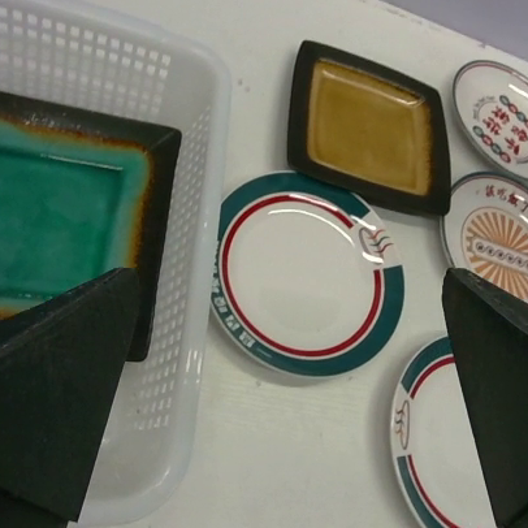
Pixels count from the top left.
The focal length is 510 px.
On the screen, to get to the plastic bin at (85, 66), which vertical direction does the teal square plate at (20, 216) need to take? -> Up
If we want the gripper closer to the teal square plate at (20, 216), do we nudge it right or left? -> Left
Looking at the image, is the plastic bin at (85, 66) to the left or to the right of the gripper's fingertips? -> Left
